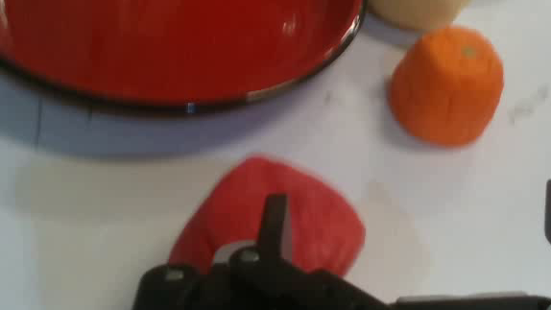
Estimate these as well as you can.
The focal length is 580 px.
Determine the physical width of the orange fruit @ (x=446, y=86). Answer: 0.057 m
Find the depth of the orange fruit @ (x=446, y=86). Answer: That's 0.307 m.
